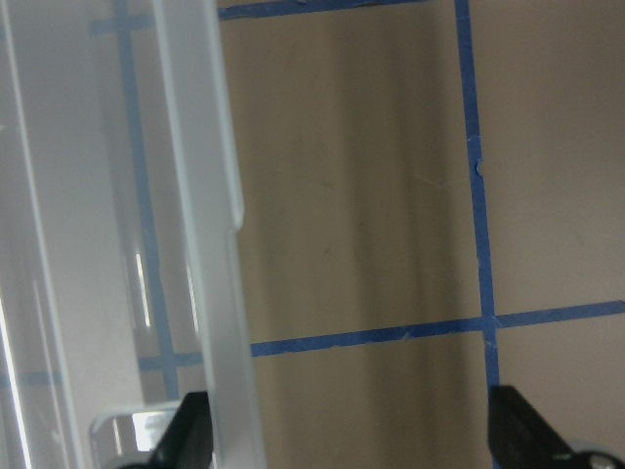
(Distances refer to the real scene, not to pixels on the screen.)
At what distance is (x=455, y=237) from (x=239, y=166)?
165 millimetres

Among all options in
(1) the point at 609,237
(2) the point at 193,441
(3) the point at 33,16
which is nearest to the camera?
(2) the point at 193,441

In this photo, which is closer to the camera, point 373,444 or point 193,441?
point 193,441

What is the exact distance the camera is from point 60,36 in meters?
0.310

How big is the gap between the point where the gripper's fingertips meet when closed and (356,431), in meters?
0.204

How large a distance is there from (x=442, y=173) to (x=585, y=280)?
0.136 m

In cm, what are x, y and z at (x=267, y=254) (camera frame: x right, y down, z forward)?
(-3.4, 1.4, 32.9)

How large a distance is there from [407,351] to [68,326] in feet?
0.813

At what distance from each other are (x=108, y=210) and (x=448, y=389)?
0.281 meters

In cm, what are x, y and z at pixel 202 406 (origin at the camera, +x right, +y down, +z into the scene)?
(-3.3, 5.1, 13.4)

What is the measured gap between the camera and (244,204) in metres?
0.325

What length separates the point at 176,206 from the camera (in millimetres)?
323

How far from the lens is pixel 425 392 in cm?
34.1

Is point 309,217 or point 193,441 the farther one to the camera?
point 309,217

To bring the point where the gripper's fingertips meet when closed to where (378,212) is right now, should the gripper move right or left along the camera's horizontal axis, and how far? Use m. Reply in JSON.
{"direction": "right", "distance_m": 0.035}

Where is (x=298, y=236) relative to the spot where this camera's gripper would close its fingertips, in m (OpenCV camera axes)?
(-0.023, -0.056, 0.168)

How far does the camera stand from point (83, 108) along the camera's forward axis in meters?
0.315

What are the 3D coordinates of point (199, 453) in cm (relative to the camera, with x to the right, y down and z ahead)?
(-3.3, 6.2, 12.9)

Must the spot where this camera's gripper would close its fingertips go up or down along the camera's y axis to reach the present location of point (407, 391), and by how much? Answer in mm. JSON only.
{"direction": "down", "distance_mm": 60}

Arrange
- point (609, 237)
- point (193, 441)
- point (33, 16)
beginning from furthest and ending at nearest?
point (609, 237), point (33, 16), point (193, 441)

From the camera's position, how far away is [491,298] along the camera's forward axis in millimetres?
337

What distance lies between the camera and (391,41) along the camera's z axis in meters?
0.320

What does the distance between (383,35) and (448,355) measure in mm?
237

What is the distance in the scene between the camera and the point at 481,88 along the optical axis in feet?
1.065

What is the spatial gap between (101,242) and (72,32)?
0.146 meters

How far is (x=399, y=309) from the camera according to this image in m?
0.336
